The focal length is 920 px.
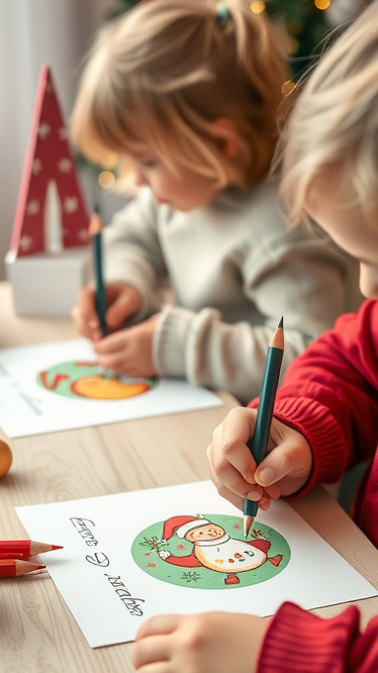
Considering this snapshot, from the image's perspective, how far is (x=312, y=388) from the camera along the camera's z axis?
33.5 inches

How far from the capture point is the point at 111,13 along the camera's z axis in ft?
6.83

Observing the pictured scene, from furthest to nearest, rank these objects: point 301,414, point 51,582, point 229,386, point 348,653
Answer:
point 229,386, point 301,414, point 51,582, point 348,653

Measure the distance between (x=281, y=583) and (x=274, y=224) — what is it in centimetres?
64

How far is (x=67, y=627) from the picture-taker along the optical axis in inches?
23.1

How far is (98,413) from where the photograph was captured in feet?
3.03

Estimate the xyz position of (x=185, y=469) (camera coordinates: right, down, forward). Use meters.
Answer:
(0.00, 0.12, 0.81)

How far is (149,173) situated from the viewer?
1.21 metres

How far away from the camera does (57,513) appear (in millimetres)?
728

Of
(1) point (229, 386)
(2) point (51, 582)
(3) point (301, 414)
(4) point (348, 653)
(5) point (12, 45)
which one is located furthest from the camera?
(5) point (12, 45)

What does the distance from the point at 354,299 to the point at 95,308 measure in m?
0.38

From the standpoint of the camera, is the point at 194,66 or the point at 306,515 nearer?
the point at 306,515

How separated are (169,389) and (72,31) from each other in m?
1.50

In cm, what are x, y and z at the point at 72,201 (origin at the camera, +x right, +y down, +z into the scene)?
(-16, -18, 125)

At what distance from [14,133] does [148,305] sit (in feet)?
3.79

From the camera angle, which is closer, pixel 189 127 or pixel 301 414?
pixel 301 414

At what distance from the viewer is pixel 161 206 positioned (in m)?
1.39

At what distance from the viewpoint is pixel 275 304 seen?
1.15 metres

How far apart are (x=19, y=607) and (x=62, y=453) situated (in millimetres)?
241

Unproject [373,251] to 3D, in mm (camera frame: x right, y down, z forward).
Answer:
(117, -54, 588)

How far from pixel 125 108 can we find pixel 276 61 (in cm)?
21

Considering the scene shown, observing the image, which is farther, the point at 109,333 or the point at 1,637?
the point at 109,333

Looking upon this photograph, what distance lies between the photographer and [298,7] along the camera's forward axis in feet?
5.99
